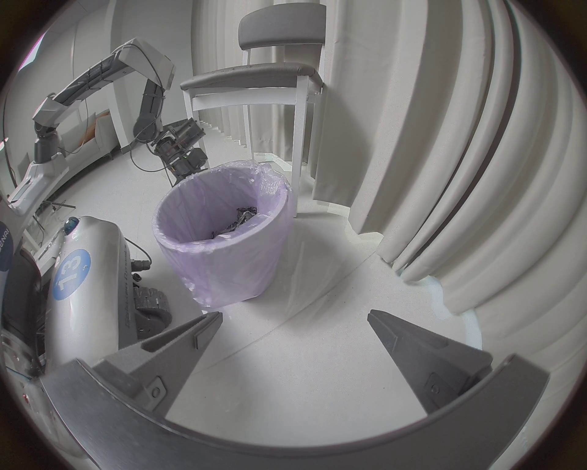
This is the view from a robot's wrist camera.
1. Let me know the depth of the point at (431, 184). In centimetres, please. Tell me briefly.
Approximately 23.8 centimeters.
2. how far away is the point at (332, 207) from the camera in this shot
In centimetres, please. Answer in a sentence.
That's 60.8 centimeters.
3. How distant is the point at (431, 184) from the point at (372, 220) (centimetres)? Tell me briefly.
21.3 centimeters
